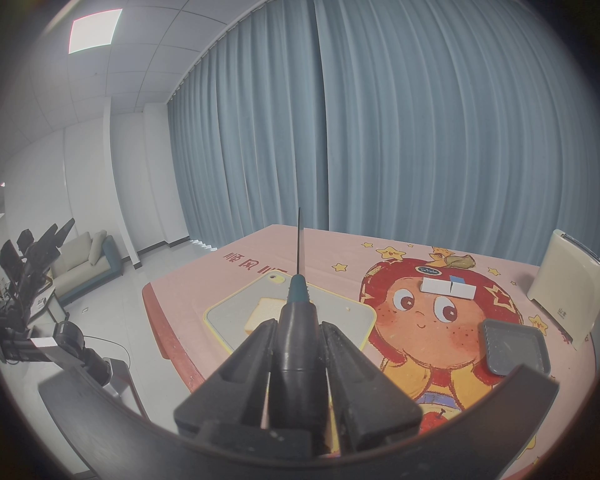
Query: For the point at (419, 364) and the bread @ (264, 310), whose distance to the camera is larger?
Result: bread @ (264, 310)
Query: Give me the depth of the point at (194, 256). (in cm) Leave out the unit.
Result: 230.0
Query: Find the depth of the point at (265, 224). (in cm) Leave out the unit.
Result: 155.2
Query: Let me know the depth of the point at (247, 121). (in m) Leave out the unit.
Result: 1.226
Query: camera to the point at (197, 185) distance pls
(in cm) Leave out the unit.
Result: 205.0
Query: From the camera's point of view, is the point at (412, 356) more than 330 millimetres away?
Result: no
